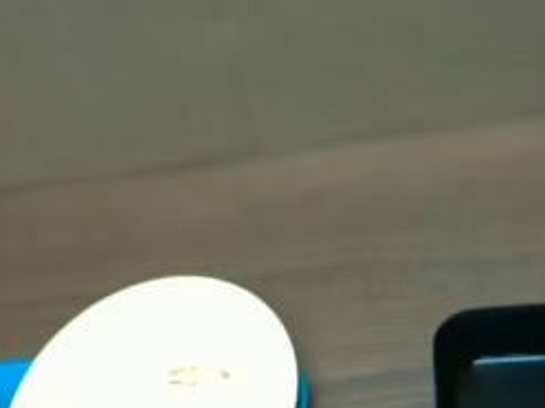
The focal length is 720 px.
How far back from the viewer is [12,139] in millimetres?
693

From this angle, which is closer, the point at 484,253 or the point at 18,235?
the point at 484,253

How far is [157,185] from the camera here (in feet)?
2.153

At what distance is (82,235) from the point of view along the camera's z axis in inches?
24.64

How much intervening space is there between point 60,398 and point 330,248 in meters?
0.218

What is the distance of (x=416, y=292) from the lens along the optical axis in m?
0.475

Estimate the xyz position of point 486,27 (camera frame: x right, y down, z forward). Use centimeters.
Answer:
(16.6, -13.6, 56.4)

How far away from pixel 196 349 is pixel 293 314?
73mm

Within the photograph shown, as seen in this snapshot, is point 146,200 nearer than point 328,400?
No

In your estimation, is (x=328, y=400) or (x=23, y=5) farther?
(x=23, y=5)

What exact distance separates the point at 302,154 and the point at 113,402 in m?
0.287

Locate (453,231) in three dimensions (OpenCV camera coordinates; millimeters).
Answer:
(130, 21, 512)

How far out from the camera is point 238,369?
0.436 metres

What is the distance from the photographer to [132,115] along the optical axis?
0.658m

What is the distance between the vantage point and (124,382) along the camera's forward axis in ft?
1.484

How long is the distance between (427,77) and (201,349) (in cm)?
29.8

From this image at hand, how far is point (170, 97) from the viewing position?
2.102 feet

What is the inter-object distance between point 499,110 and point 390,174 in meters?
0.111

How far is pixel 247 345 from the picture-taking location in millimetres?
442

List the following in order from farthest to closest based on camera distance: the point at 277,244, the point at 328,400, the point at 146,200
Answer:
the point at 146,200 → the point at 277,244 → the point at 328,400

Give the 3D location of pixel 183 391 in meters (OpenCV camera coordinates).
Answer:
(-0.055, 0.118, 0.438)

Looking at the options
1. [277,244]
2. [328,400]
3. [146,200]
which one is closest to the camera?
[328,400]

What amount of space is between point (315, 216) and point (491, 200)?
0.438ft
